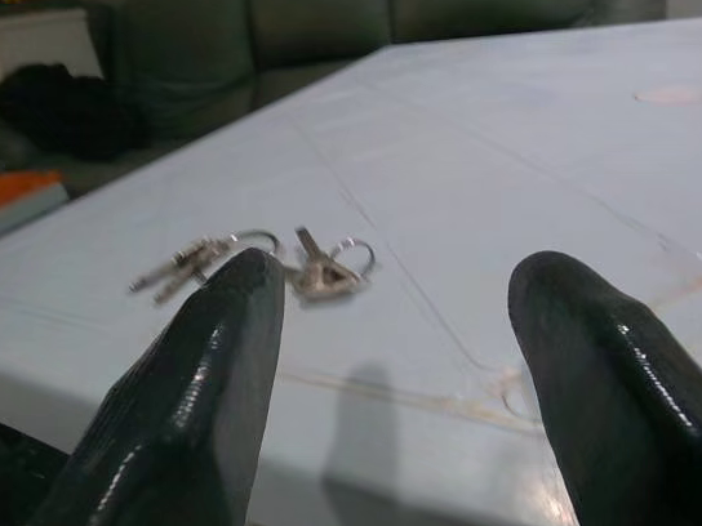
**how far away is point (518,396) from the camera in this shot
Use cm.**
15.6

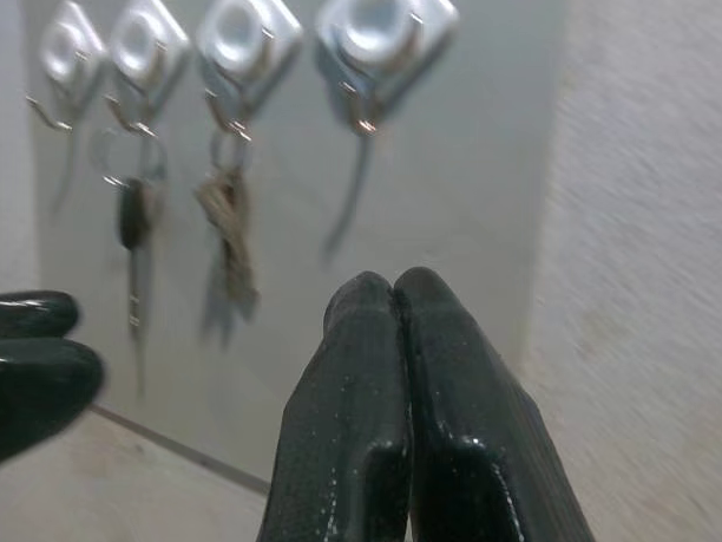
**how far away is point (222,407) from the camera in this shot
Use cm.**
22.8

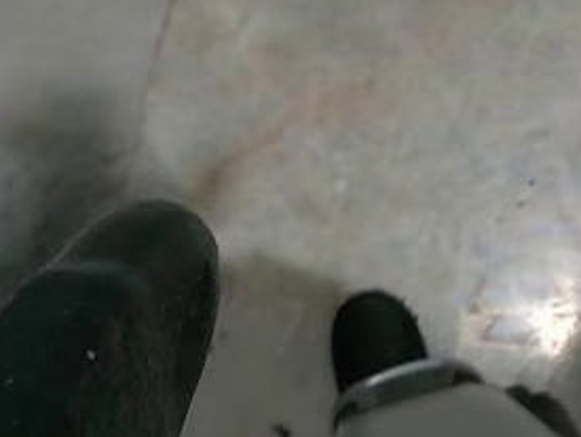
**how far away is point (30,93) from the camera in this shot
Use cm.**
70.0

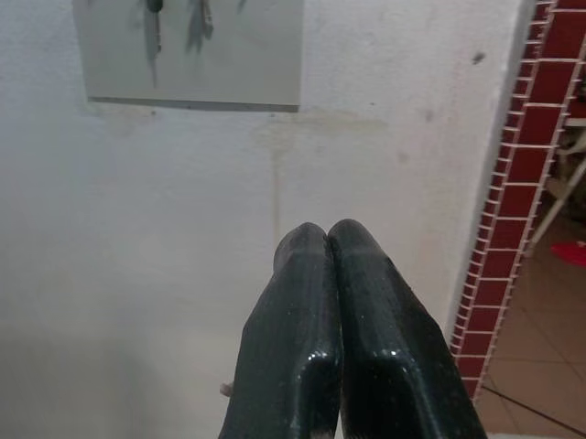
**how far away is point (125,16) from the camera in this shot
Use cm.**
48.5

